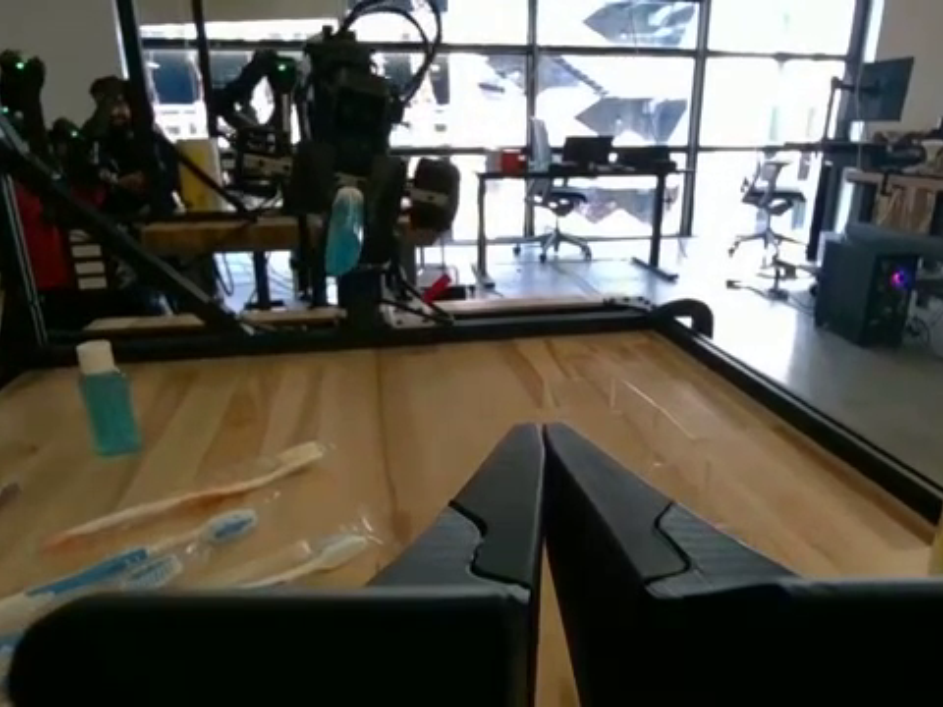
The gap between the jaw tips and the toothbrush at pixel x=12, y=609 is about 36.1 centimetres.
